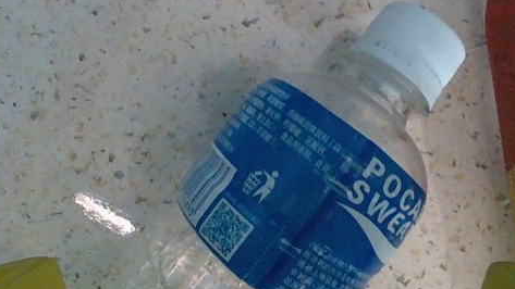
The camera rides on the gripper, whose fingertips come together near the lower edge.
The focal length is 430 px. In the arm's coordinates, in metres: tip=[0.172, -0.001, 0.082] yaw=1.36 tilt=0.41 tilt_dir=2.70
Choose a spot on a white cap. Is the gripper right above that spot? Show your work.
White cap: pixel (415, 51)
Where the gripper would land: (267, 261)
Offset right in the image ≈ 0.046 m
Offset up in the image ≈ 0.054 m
Image right, in the arm's axes = (cos(yaw), sin(yaw)) = (cos(1.36), sin(1.36)) = (0.209, 0.978)
Image up, in the arm's axes = (-sin(yaw), cos(yaw)) = (-0.978, 0.209)
Move = offset right * image right + offset up * image up = 0.046 * (0.209, 0.978) + 0.054 * (-0.978, 0.209) = (-0.043, 0.056) m
Goal = tip + move = (0.172, -0.001) + (-0.043, 0.056) = (0.129, 0.055) m
Length of the move = sqrt((-0.043)^2 + 0.056^2) = 0.071 m
Lined up (within 0.02 m)? 0.071 >= 0.02, so no
